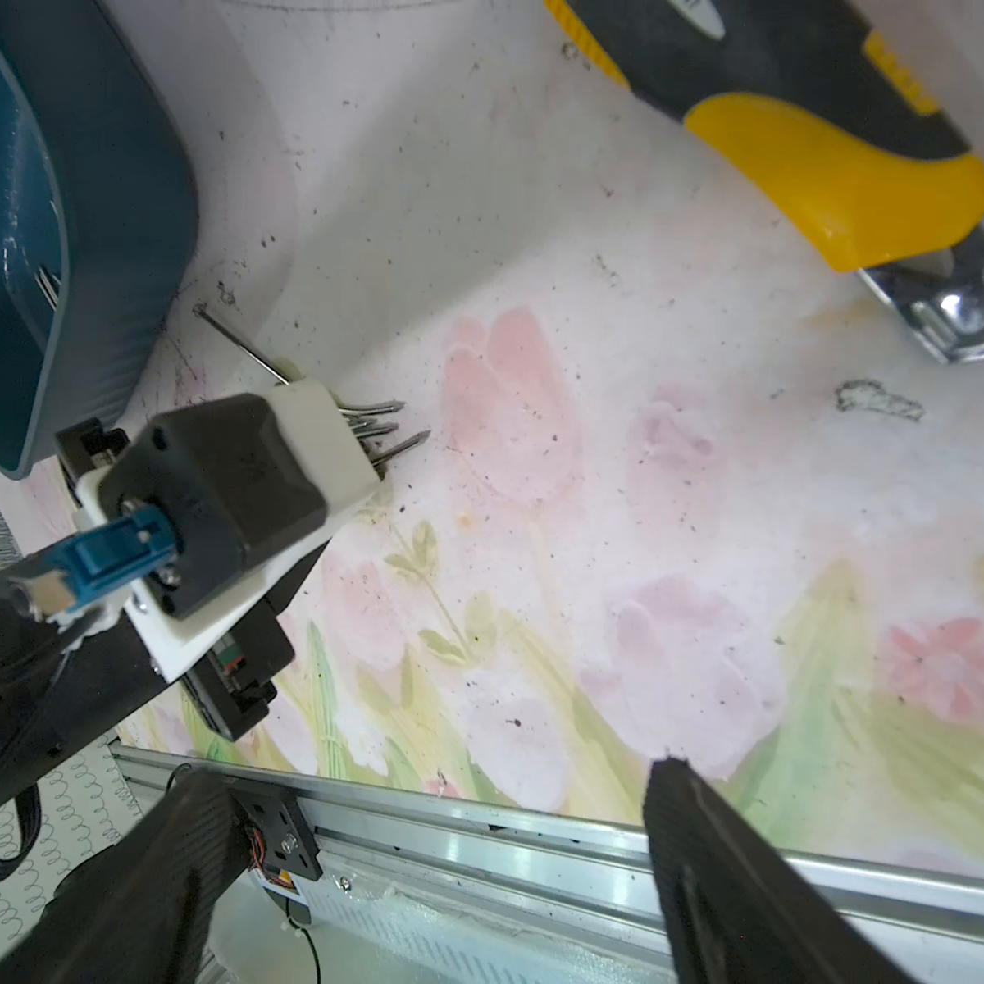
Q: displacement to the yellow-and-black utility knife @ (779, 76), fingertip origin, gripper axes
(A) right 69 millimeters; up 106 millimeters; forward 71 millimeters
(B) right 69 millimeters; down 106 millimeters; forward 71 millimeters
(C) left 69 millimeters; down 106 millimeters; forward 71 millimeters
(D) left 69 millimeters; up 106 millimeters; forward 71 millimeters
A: (A)
